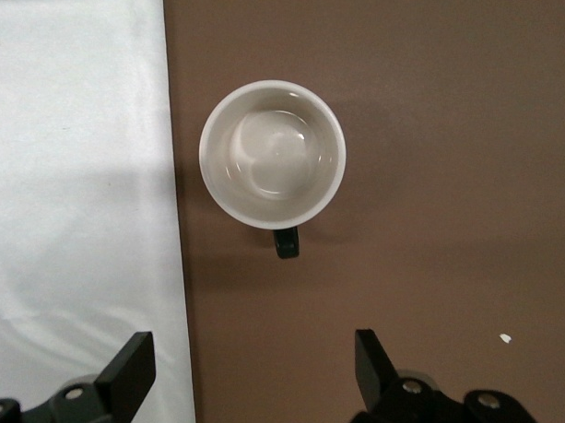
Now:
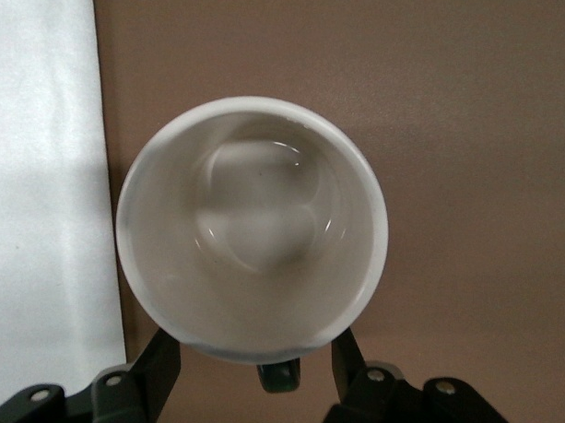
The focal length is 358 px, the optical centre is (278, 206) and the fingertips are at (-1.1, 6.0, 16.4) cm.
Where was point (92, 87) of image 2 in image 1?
[164, 75]
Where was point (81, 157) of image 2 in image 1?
[156, 121]
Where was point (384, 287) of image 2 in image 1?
[355, 214]
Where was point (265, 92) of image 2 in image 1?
[276, 77]
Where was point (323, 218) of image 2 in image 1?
[314, 162]
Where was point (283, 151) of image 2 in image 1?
[287, 117]
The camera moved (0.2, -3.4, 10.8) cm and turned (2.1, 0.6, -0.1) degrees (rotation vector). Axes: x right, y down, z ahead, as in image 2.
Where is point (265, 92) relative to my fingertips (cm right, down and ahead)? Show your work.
Same point in image 1: (276, 77)
Lens distortion: small
Corrected for the turn = (276, 77) rotated by (-2.1, -0.6, 0.1) degrees = (273, 92)
Parallax in x = 273 - 265 = 8 px, too small to triangulate
Depth by eye ~ 19.9 cm
Right of the camera = (x - centre x) * depth / focal length = (265 - 278) * 19.9 / 358 = -0.7 cm
Down from the camera = (y - centre y) * depth / focal length = (92 - 206) * 19.9 / 358 = -6.3 cm
Offset = (right, down, depth) - fingertips = (-0.7, -6.3, 19.9) - (-1.1, 6.0, 16.4) = (0.4, -12.3, 3.5) cm
Between the fingers? no
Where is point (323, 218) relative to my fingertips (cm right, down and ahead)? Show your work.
Same point in image 1: (314, 162)
Lens distortion: small
Corrected for the turn = (314, 162) rotated by (-2.1, -0.6, 0.1) degrees = (310, 175)
Parallax in y = 175 - 218 = -43 px
Pixels from centre = 175 - 206 = -31 px
Depth = (focal length * move down - pixels from centre * move ahead) / parallax = (358 * (-3.4) - (-31) * 10.8) / (-43) = (-1217.2 - (-334.8)) / (-43) = -882.4 / (-43) = 20.5 cm
Right of the camera = (x - centre x) * depth / focal length = (323 - 278) * 20.5 / 358 = 2.6 cm
Down from the camera = (y - centre y) * depth / focal length = (218 - 206) * 20.5 / 358 = 0.7 cm
Offset = (right, down, depth) - fingertips = (2.6, 0.7, 20.5) - (-1.1, 6.0, 16.4) = (3.7, -5.3, 4.1) cm
Between the fingers? no
